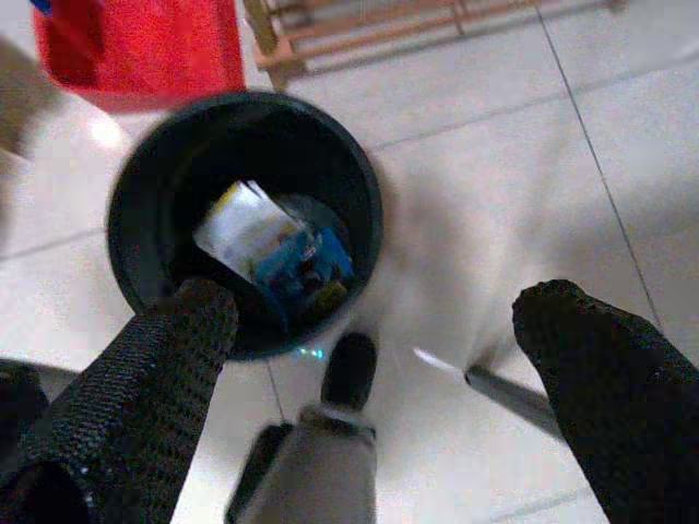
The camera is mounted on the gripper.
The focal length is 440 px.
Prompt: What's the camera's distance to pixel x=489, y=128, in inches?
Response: Its depth is about 26.1 in.

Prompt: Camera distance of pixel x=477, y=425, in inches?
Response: Its depth is about 24.4 in.

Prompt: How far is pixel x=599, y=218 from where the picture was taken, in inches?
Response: Somewhere near 25.2 in.

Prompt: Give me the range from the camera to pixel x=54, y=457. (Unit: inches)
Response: It's 2.1 in away.

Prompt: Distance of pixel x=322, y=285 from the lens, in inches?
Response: I'd estimate 23.1 in.

